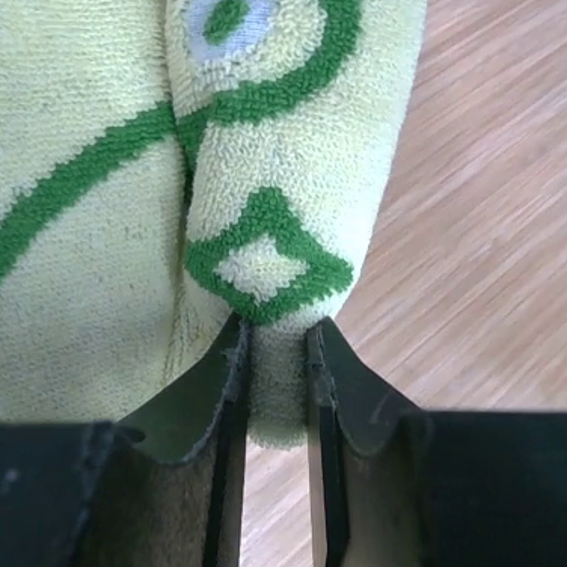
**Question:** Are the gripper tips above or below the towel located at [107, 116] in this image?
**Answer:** Below.

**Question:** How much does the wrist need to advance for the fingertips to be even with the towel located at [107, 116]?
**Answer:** 0.033 m.

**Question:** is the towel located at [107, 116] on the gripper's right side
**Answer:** No.

